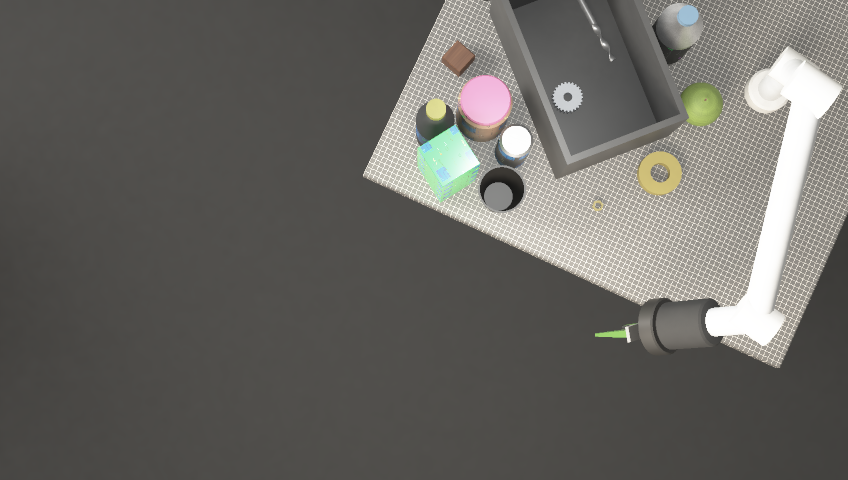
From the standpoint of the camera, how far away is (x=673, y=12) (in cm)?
204.6

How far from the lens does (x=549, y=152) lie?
2.148 meters

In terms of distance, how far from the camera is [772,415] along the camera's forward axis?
2.904 meters

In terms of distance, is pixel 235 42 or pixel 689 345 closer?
pixel 689 345

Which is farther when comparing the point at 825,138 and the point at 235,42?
the point at 235,42

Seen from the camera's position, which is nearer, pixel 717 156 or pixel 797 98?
pixel 797 98

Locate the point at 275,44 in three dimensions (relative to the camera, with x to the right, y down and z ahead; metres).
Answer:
(-0.331, -0.436, 2.972)

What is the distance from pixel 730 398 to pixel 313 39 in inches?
47.74

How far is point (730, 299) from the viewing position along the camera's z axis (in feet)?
7.136

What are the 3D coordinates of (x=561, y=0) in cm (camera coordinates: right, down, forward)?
(22.8, -39.8, 221.4)

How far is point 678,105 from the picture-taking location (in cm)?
203.0

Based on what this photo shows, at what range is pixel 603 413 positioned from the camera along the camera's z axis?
2.903m

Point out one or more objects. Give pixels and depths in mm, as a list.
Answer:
- jar (483, 108): 2046 mm
- can (513, 145): 2060 mm

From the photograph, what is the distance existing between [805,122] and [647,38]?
15.41 inches

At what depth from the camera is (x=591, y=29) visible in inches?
87.01

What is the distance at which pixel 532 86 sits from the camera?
2.064 m

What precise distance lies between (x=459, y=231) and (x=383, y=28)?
48.5cm

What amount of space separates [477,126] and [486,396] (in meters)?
0.991
